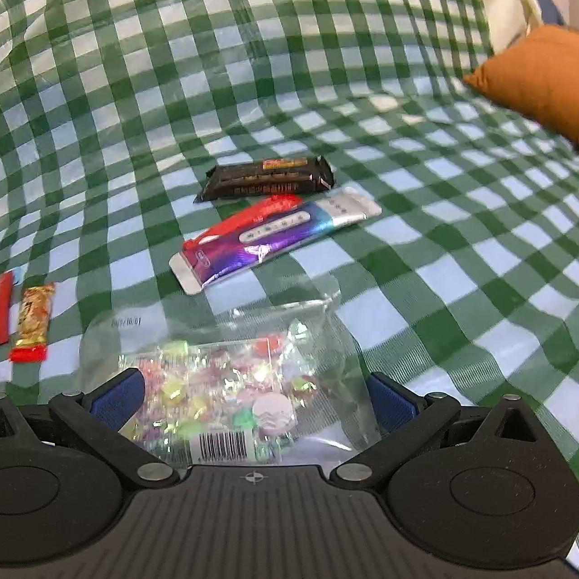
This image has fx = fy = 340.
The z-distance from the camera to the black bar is 279 mm.
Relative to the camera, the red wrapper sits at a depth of 264 mm.
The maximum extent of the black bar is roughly 114 mm.
